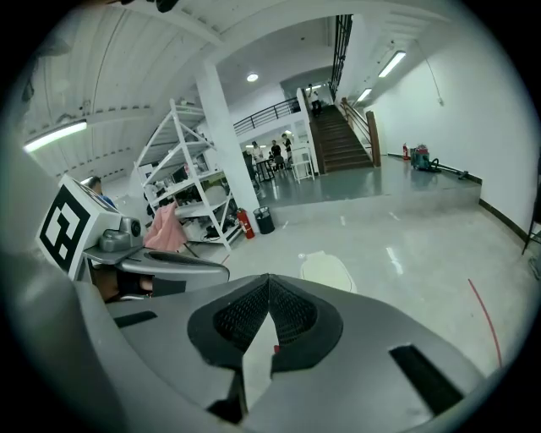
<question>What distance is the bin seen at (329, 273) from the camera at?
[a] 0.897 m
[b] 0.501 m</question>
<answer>[b] 0.501 m</answer>
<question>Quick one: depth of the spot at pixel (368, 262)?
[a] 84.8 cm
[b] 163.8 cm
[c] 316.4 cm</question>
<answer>[a] 84.8 cm</answer>
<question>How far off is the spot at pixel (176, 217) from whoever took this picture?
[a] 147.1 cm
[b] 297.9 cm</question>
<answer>[a] 147.1 cm</answer>
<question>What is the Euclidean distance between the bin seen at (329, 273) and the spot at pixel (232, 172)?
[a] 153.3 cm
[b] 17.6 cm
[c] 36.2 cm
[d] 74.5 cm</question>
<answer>[a] 153.3 cm</answer>
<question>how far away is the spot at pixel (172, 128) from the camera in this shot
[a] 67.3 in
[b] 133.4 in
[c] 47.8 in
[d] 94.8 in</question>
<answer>[c] 47.8 in</answer>
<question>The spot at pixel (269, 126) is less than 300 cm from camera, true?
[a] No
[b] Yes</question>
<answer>[a] No</answer>
